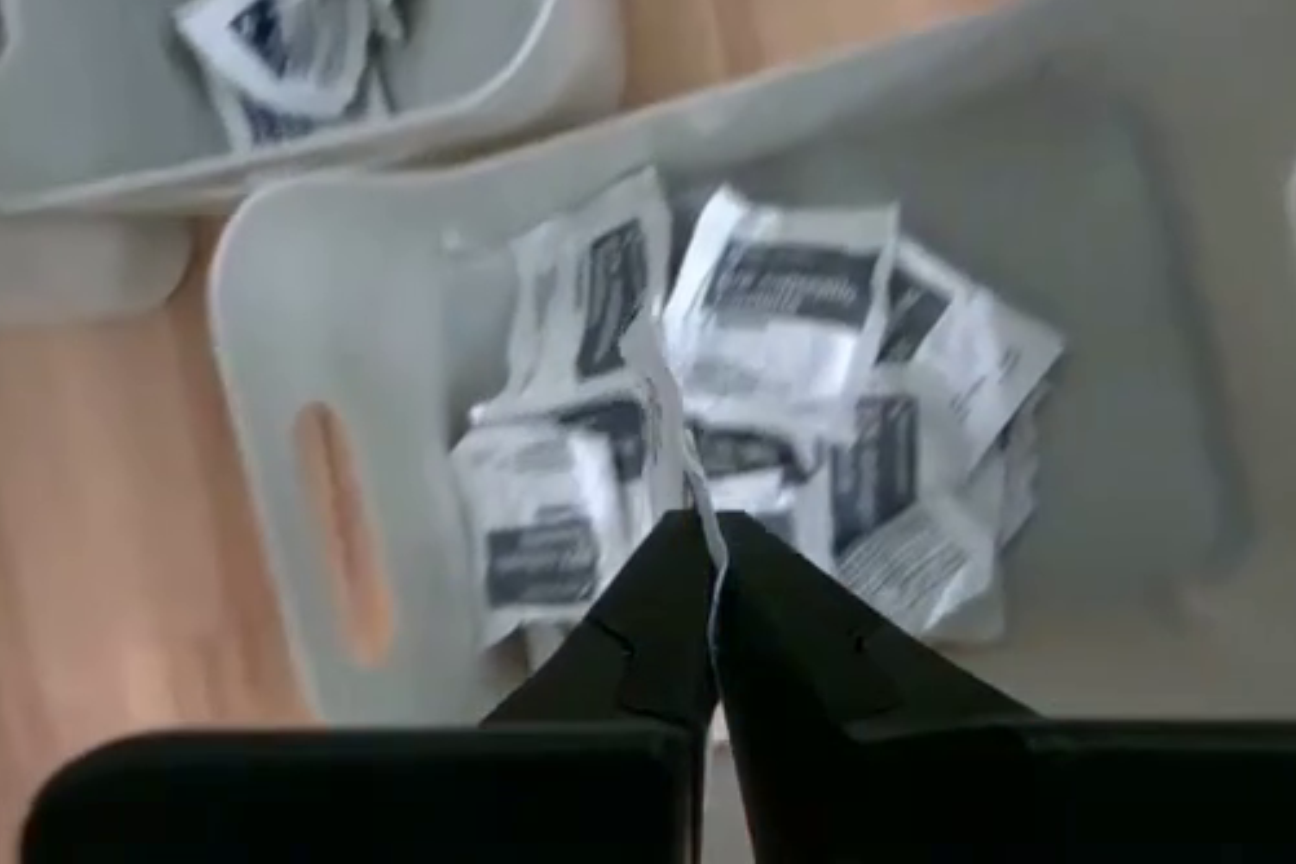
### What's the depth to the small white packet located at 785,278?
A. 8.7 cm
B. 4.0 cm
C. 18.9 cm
C

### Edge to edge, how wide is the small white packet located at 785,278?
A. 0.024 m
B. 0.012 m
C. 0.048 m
C

